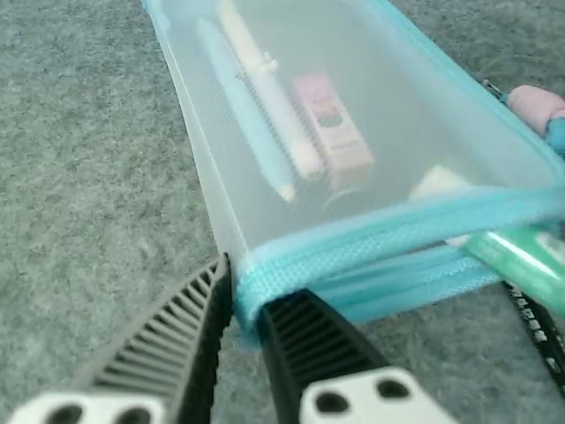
Find the depth of the pale blue pen at (243, 123). Use cm. A rough figure will do. Just the number. 19
For the log: distance between the blocky pink eraser at (332, 132) and the pale blue pen at (243, 123) in cm? A rough figure will do. Just the number. 4
At what distance from the camera does the pouch at (388, 235) appear in cm? A rough figure will do. Just the number. 12
What's the depth to the blocky pink eraser at (332, 132) in cm? A rough figure will do. Just the number. 19
Work out which of the spot at (342, 96) and the spot at (516, 265) is closer to the camera. spot at (516, 265)
From the camera, how far is the slim white pen at (264, 98) in cm? A rough figure will do. Just the number. 20
How far away from the viewer does the spot at (380, 56) sit in cm? A rough figure will do. Just the number. 21
